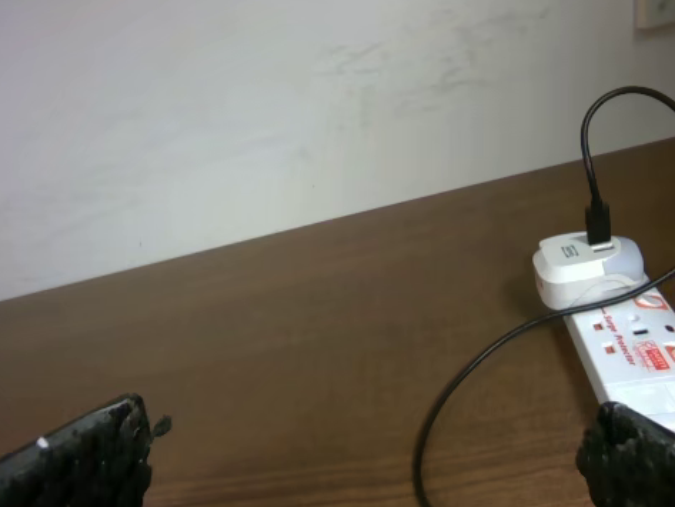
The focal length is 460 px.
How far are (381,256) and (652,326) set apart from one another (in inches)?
10.99

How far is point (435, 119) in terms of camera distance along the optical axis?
0.57 metres

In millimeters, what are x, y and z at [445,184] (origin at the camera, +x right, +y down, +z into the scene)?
(144, -91, 604)

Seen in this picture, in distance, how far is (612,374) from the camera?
25.8 cm

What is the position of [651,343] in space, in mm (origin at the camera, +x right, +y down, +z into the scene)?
(192, 55, 267)

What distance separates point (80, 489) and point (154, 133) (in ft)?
1.92

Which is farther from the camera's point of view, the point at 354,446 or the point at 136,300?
the point at 136,300

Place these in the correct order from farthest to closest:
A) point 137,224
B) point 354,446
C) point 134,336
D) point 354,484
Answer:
point 137,224
point 134,336
point 354,446
point 354,484

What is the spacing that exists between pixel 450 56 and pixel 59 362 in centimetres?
55.3

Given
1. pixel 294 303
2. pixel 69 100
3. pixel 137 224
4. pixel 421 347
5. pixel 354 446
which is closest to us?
pixel 354 446

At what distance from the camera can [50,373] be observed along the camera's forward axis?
50.6 cm

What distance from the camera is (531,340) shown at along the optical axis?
33.5 cm

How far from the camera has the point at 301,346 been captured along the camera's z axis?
1.359 ft

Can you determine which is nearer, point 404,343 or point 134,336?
point 404,343

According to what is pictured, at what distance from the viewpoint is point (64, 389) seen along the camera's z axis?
1.552 ft

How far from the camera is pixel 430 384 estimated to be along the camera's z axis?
32.9 cm

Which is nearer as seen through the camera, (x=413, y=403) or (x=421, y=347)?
(x=413, y=403)

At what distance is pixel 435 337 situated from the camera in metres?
0.37

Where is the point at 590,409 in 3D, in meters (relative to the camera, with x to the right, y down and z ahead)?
(0.155, 0.095, 0.271)

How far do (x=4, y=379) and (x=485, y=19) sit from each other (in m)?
0.66

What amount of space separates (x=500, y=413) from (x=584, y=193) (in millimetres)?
315

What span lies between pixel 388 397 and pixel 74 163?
0.53m

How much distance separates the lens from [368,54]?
539 mm
